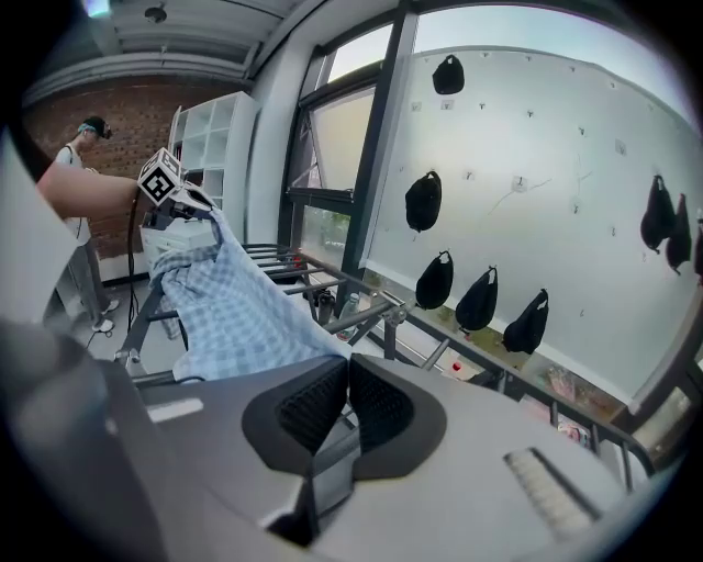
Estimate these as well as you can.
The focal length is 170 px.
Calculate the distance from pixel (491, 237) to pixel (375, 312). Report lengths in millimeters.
Around 544 mm

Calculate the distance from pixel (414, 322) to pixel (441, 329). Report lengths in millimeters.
Around 50 mm

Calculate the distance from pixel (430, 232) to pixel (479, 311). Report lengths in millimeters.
Around 379 mm

